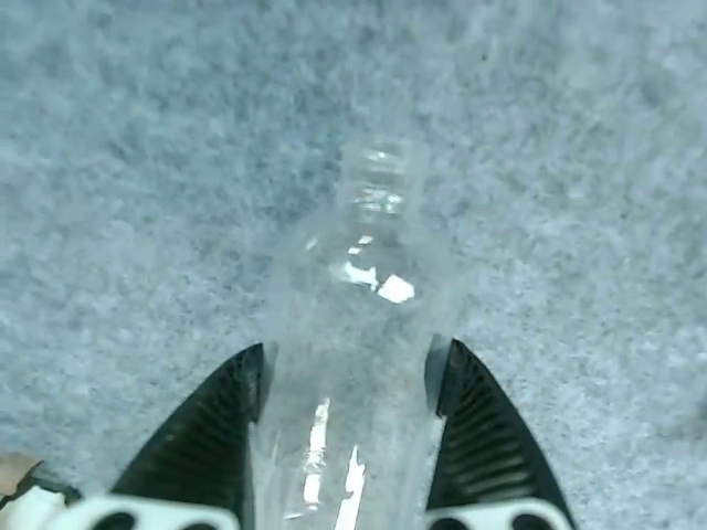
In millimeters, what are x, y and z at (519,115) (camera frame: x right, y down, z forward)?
(34, -33, 109)

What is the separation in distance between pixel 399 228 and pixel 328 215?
0.68 inches

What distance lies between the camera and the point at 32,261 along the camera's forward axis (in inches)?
5.07

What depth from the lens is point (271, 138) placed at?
11.3 centimetres

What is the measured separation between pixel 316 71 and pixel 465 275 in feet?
0.197

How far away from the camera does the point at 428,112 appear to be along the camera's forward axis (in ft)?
0.360

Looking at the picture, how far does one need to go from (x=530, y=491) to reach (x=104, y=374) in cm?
11.9

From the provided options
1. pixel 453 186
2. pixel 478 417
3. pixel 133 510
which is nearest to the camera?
pixel 133 510

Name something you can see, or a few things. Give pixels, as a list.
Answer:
- clear bottle (370, 248)

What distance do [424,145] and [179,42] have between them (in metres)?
0.057

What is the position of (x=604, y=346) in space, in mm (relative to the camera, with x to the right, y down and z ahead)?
(63, 21, 133)

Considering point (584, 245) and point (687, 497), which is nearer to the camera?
point (584, 245)

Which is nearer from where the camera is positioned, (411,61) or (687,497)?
(411,61)

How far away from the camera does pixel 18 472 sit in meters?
0.157

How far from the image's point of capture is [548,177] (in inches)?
4.52

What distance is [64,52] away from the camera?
107mm

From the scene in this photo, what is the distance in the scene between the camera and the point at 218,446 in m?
0.087

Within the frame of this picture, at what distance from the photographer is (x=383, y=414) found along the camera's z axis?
13.6cm
